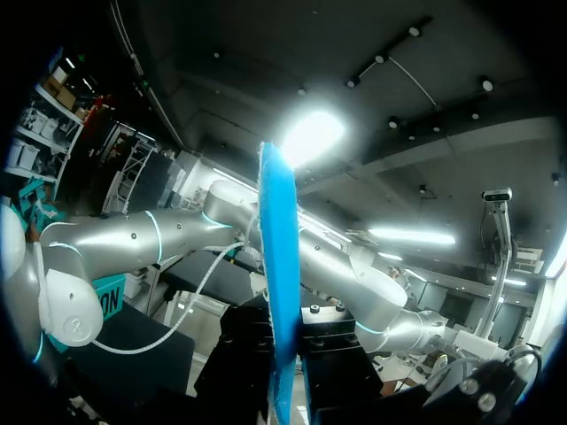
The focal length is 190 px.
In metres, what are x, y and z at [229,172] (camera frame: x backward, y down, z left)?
(-4.691, -1.154, 1.535)

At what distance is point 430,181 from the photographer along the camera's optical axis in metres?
2.477

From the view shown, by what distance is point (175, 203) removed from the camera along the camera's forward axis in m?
1.955

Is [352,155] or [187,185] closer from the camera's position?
[352,155]

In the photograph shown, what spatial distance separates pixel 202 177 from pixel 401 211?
5031mm

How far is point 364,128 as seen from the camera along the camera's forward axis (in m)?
2.222

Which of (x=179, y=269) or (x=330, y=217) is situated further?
(x=330, y=217)

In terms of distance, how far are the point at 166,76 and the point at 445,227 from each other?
21.389 feet

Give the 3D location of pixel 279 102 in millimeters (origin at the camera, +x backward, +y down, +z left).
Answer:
(-2421, -1689, 116)

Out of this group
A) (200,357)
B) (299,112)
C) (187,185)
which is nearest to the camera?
(200,357)

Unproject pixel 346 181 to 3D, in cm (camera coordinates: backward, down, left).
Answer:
(-371.2, -72.4, -123.1)

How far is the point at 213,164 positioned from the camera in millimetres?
4569

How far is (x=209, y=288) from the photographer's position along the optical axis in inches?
49.57

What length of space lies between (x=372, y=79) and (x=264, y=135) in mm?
2369

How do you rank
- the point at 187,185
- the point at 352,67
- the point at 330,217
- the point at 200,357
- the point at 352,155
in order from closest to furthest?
the point at 200,357 → the point at 352,67 → the point at 352,155 → the point at 187,185 → the point at 330,217

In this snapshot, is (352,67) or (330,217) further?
(330,217)

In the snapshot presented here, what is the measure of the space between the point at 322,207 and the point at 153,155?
4.401m

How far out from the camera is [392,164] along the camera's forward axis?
2.286m

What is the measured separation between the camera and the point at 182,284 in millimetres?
1140

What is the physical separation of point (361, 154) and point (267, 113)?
169.2 cm

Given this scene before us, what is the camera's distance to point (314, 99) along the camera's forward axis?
2122mm

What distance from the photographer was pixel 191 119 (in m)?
3.547

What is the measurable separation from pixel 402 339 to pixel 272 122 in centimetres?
327.7
